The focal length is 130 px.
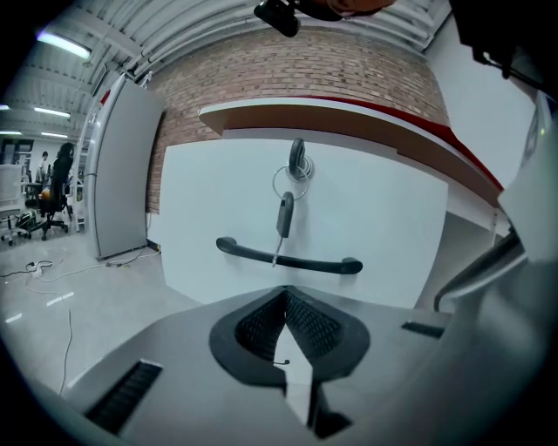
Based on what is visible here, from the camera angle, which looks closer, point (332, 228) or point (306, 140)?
point (332, 228)

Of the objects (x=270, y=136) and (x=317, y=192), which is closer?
(x=317, y=192)

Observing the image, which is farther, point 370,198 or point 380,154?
point 380,154

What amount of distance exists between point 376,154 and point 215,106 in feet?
0.897

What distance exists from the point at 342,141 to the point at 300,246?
0.629 feet

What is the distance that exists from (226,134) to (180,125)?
3.869 feet

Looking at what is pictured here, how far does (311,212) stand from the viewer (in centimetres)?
11.1

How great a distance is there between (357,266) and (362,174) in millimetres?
81

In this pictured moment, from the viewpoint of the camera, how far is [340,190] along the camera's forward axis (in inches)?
4.22

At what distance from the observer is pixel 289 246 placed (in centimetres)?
11.5

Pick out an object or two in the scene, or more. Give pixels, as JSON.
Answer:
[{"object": "key", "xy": [296, 161]}, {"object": "black bar handle", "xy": [288, 259]}, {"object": "grey cabinet", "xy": [123, 166]}]

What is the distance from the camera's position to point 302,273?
0.374 feet

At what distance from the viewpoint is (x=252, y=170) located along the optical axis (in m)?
0.111

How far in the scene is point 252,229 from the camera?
116 mm

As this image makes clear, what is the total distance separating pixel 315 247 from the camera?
0.370ft

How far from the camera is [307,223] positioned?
0.112 meters

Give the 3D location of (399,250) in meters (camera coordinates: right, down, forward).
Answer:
(0.117, 0.028, 0.103)

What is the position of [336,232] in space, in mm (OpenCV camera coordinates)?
(49, 8, 110)
